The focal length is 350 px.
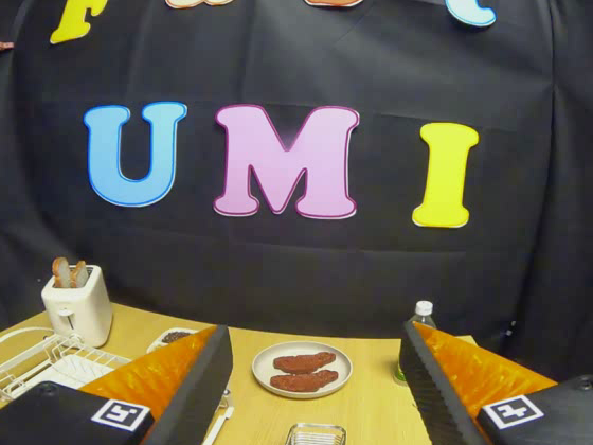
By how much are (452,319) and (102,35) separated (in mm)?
1365

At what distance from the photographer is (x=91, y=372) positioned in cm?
54.7

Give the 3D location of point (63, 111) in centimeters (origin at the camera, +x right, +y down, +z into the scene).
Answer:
(-68.3, -34.0, 78.3)

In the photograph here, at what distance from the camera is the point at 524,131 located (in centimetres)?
76.1

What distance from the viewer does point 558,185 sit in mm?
756

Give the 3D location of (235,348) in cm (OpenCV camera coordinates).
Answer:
(-14.2, 33.1, 74.0)

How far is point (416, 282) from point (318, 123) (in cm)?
52.2

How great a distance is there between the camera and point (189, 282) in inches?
34.16

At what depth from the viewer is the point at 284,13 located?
707 mm

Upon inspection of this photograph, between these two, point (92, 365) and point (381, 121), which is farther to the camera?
point (381, 121)

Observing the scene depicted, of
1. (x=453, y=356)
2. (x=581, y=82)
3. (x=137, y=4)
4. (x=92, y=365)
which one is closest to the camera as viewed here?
(x=453, y=356)

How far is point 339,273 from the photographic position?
0.85 meters

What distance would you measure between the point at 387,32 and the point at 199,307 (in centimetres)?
95.0

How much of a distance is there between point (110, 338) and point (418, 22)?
117.7 cm

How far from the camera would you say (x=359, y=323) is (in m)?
0.88

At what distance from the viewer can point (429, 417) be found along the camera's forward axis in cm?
9.2

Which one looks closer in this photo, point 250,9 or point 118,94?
point 250,9

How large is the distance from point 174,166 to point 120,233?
0.27 m

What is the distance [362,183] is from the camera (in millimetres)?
799

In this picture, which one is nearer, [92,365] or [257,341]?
[92,365]

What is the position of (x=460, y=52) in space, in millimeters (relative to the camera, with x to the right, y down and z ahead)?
(419, -498, 719)

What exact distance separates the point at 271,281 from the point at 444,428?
791mm

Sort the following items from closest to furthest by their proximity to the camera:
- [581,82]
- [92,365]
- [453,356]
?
[453,356] → [92,365] → [581,82]
